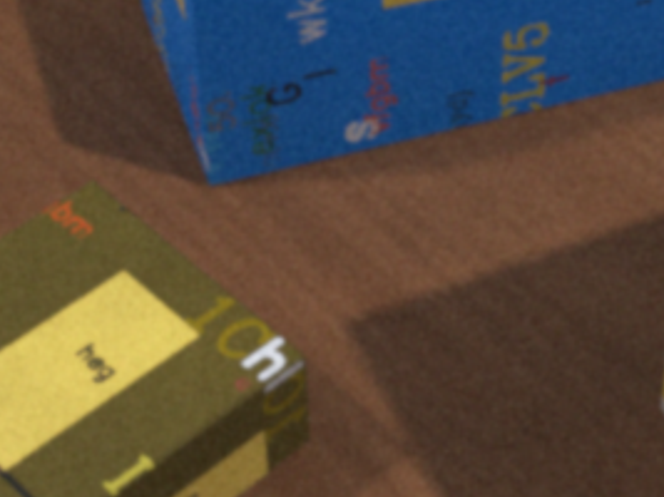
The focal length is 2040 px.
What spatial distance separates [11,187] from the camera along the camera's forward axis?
0.504 meters

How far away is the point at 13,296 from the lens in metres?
0.440

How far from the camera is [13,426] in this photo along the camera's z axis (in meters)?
0.417

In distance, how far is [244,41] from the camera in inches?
18.50

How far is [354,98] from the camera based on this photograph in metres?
0.494
